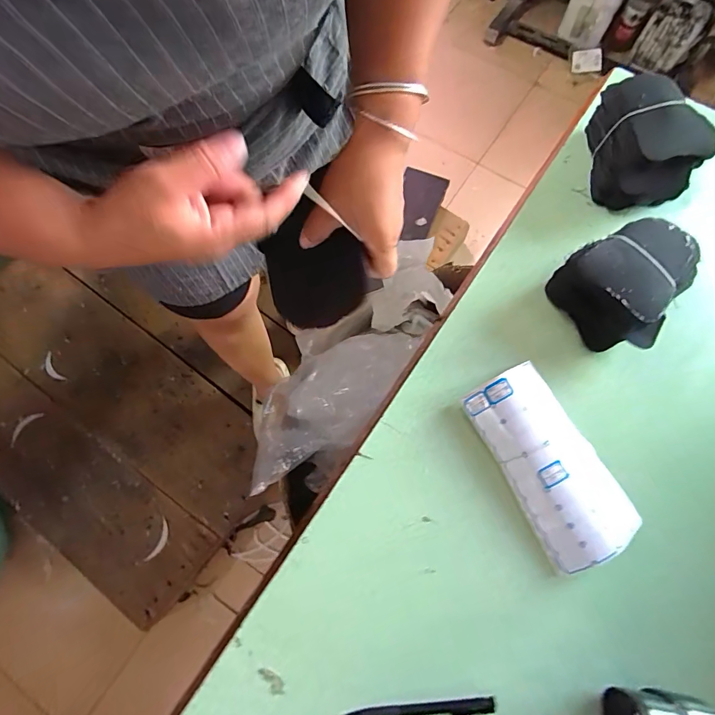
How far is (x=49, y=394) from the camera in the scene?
1.12 meters

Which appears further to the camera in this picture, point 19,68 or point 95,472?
point 95,472

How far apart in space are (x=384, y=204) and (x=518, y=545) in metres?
0.36

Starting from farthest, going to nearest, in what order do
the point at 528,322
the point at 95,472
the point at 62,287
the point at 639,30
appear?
the point at 639,30
the point at 62,287
the point at 95,472
the point at 528,322

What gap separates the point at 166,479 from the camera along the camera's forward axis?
105.0 cm

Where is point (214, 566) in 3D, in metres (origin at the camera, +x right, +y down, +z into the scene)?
(-0.367, 0.538, 1.095)

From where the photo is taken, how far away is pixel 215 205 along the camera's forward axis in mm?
277

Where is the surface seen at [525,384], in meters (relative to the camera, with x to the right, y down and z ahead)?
(0.187, 0.029, 0.451)

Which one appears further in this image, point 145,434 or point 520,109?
point 520,109

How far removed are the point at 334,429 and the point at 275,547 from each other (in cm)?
62.4

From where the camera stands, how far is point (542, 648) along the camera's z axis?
0.40m

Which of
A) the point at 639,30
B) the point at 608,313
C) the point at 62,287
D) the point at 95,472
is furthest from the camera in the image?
the point at 639,30

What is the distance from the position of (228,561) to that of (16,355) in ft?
2.64

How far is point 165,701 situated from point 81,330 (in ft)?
3.10

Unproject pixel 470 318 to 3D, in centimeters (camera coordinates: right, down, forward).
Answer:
(14.1, -4.9, 50.2)

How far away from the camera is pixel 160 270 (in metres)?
0.52

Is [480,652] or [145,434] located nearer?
[480,652]

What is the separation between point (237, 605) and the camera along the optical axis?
1.05 m

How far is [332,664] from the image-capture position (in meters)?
0.40

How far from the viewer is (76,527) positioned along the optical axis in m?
1.02

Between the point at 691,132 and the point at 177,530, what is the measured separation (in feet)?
3.94

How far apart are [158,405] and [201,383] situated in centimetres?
12.0

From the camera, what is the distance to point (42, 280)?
1253mm
